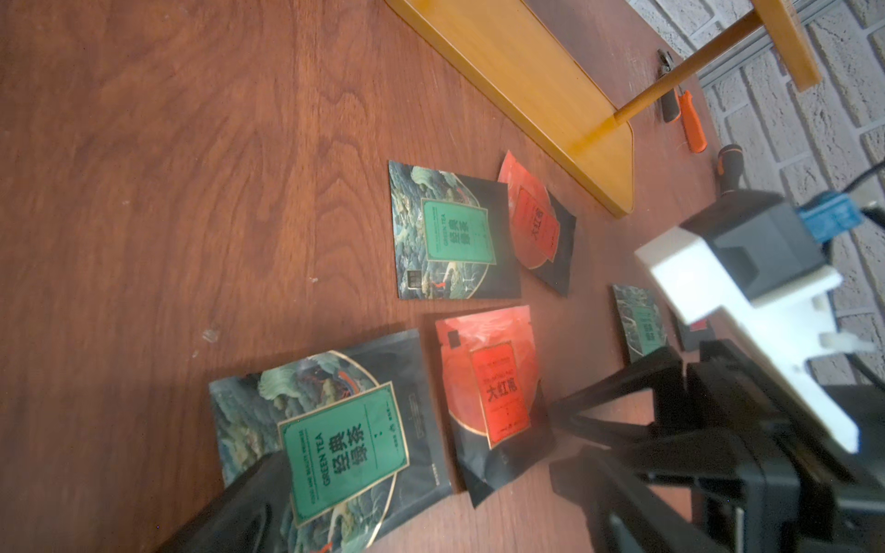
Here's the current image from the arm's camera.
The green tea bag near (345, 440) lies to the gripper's left.
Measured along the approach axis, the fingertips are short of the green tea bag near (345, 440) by 1.2 in.
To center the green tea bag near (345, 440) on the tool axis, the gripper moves 1.6 in to the left and 1.2 in down.
